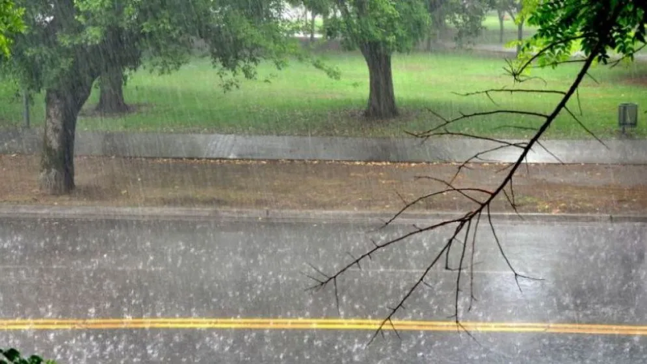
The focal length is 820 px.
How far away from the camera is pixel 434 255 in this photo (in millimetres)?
9734

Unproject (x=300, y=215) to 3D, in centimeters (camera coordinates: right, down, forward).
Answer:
(-34, 49, 1205)

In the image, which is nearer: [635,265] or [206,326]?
[206,326]

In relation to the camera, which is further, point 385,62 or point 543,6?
point 385,62

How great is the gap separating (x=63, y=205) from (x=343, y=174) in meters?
5.01

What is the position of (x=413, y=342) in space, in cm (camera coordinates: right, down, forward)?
(76, 134, 687)

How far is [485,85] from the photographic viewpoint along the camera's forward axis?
3253 centimetres

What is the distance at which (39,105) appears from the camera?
24.7 m

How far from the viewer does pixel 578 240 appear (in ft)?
34.8

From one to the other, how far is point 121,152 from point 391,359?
1166 cm

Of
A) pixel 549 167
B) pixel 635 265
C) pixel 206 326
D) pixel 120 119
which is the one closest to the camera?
pixel 206 326

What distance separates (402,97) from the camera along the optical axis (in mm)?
28000

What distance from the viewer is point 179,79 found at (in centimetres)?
3538

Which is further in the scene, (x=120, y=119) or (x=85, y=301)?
(x=120, y=119)

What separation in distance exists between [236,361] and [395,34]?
13.8 meters

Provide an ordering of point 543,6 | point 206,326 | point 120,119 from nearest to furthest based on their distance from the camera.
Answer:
point 543,6 < point 206,326 < point 120,119

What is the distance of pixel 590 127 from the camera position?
20281 mm

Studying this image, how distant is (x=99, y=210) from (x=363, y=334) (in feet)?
21.1

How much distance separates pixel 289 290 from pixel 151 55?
6267 millimetres

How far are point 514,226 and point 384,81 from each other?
38.0ft

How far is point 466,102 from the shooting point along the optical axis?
88.0 feet

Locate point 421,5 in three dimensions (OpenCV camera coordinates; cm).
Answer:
(240, -430, 1997)

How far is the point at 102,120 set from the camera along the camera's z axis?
22250 millimetres
